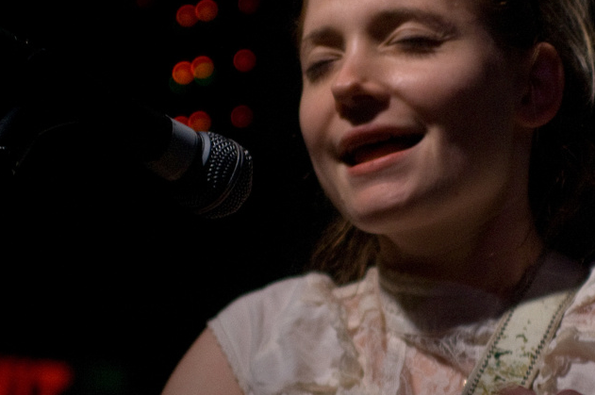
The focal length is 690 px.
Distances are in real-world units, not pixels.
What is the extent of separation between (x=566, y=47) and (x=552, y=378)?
75 centimetres

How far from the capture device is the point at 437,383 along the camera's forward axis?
1214 millimetres

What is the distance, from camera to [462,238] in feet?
4.19

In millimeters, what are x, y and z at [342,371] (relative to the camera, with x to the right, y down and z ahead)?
(84, 324, 1261)

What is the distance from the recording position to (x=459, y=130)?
45.5 inches

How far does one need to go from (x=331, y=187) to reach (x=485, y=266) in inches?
13.1

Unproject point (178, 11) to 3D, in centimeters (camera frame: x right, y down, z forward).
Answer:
(-44, -69, 269)

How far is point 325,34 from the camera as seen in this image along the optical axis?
131cm

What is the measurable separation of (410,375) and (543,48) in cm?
70

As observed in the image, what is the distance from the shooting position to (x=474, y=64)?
3.91 feet

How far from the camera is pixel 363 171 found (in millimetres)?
1195

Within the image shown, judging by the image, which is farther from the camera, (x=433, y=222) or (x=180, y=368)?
(x=180, y=368)

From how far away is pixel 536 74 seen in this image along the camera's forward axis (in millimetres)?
1329

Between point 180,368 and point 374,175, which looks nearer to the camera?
point 374,175

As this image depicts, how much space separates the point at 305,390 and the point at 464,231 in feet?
1.36

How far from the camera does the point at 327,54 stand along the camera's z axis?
131 centimetres

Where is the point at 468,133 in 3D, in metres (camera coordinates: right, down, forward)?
(0.29, -0.11, 1.16)

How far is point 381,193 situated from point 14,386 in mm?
2948

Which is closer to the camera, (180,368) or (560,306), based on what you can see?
(560,306)

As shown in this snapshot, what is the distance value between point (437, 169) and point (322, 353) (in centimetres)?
43

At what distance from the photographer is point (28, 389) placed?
3.52m
